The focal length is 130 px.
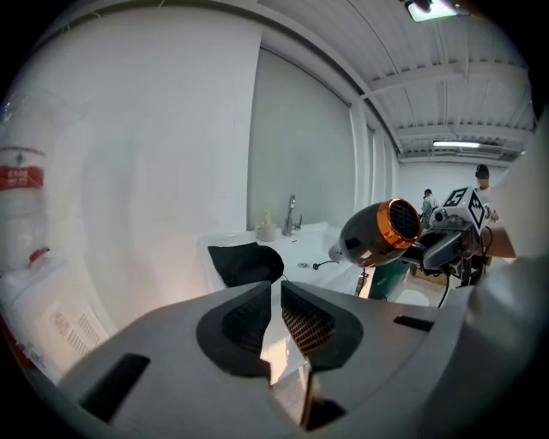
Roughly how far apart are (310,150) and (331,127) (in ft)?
1.850

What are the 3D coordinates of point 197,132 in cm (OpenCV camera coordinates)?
(-36.8, -41.4, 50.1)

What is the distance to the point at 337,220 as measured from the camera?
1475 mm

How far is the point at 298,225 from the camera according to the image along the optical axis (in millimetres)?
791

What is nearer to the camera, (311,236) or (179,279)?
(179,279)

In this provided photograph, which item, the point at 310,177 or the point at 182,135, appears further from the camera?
the point at 310,177

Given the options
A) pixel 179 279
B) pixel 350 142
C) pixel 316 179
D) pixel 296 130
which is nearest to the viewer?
pixel 179 279

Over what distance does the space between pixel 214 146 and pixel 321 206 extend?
1065 mm

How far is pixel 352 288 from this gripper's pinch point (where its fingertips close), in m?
0.560

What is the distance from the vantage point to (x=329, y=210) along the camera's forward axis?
1357mm

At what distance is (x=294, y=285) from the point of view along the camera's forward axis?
9.6cm

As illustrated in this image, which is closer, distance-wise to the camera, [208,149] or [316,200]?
[208,149]

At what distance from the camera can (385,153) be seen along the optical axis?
2.052m

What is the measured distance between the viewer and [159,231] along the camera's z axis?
47.3 cm

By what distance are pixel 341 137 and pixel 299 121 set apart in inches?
30.23

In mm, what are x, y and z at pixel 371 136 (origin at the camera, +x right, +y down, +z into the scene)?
(1841, -1564, 1891)

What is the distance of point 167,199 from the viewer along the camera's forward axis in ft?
1.570

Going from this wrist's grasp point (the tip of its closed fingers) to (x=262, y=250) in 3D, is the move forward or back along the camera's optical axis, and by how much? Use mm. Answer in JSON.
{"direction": "forward", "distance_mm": 308}

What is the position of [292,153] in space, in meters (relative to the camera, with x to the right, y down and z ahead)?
(0.143, -0.527, 0.985)

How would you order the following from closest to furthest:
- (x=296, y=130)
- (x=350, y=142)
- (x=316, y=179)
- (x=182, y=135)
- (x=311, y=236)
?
(x=182, y=135), (x=311, y=236), (x=296, y=130), (x=316, y=179), (x=350, y=142)

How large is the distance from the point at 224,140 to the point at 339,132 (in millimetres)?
1490

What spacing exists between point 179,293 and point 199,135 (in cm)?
81.3

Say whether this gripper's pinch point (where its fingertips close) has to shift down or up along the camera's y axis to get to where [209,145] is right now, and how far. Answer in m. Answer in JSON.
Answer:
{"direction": "up", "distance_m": 0.410}

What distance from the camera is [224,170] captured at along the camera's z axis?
0.604 m

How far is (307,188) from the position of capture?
1.119m

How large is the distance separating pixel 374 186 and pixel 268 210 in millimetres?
2267

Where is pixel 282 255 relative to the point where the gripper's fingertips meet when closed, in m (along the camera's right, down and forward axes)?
(0.038, 0.155, 0.607)
